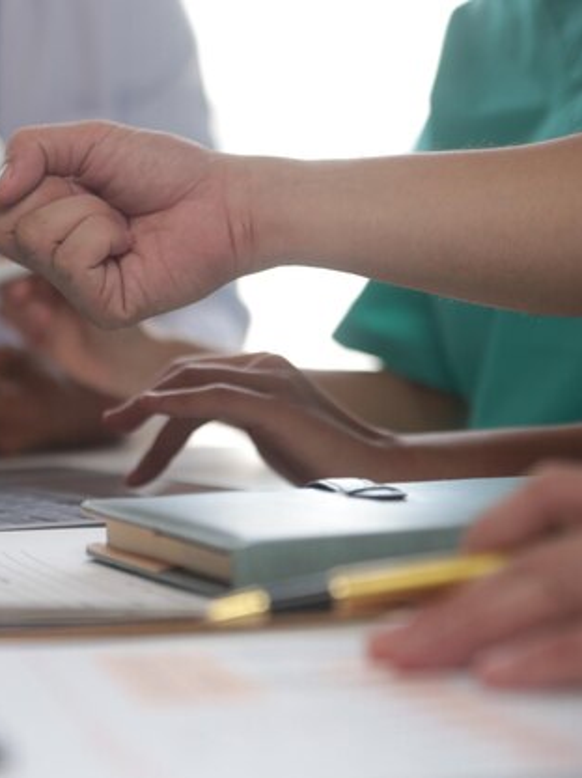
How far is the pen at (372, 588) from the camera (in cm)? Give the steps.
Opposite edges: (206, 609), (503, 565)
Actual size across the line of sight ~ 8.8 cm
Size in pixels = sqrt((503 - 206)**2 + (609 - 565)**2) = 300 px
Focal length ~ 2700 px
Distance = focal length * actual size / size in pixels = 2700 * 8.8 / 300 = 79.2 cm
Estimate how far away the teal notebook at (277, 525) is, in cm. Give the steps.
Opposite edges: (83, 508), (518, 486)
Actual size across the line of sight ~ 14.0 cm
Size in pixels = sqrt((518 - 83)**2 + (508 - 486)**2) = 436 px
Distance = focal length * actual size / size in pixels = 2700 * 14.0 / 436 = 86.7 cm
